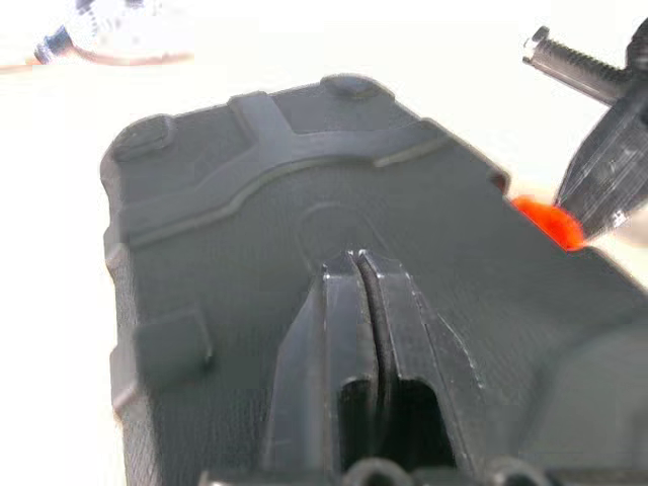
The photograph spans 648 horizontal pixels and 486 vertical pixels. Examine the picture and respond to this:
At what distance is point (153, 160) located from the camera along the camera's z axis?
0.522 feet

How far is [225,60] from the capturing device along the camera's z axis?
342 mm

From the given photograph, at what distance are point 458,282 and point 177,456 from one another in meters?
0.08

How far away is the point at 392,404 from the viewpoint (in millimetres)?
63

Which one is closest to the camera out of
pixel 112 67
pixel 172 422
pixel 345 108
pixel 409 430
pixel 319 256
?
pixel 409 430

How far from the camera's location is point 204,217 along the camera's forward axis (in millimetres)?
128

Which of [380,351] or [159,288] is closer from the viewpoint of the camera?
[380,351]

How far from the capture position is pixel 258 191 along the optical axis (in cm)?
13.6

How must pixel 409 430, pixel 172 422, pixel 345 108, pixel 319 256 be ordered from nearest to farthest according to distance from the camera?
pixel 409 430 < pixel 172 422 < pixel 319 256 < pixel 345 108

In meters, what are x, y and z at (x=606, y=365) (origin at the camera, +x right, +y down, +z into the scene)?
(0.066, 0.028, 0.091)

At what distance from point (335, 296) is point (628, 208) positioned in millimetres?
122

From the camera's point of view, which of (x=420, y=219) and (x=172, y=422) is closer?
(x=172, y=422)

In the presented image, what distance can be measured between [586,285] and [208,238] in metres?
0.11

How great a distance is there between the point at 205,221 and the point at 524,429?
0.339ft

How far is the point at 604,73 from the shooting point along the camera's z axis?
0.17m

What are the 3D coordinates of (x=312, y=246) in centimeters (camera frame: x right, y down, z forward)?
(-0.3, 0.1, 11.9)

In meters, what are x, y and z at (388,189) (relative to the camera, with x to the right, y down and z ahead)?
(0.022, -0.019, 0.135)

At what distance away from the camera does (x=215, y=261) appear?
115 mm

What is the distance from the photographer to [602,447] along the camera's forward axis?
0.08 metres

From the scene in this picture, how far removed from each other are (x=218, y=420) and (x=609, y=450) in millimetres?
83

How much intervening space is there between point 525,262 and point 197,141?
0.13m

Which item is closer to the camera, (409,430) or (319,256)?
(409,430)

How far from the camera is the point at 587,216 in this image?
14.1 centimetres
